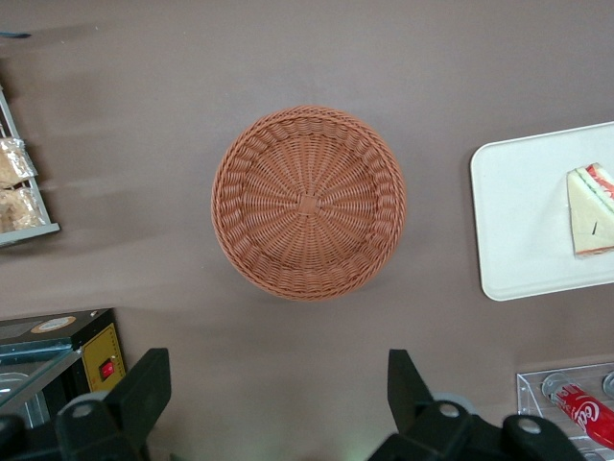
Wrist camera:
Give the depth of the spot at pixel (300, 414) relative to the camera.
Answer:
The distance between the lens and the spot at pixel (300, 414) is 68.3 centimeters.
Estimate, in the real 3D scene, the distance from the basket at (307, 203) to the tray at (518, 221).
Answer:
The actual distance between the basket at (307, 203) and the tray at (518, 221) is close to 35.3 centimeters.
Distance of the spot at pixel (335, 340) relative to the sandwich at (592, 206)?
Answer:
The actual distance between the sandwich at (592, 206) and the spot at pixel (335, 340) is close to 46.6 centimeters.
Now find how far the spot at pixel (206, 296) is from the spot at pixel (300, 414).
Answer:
The 3D distance between the spot at pixel (300, 414) and the spot at pixel (206, 296) comes to 27.9 centimeters.
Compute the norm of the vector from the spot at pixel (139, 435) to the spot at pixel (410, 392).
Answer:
From the spot at pixel (139, 435) to the spot at pixel (410, 392) it is 8.9 centimeters.
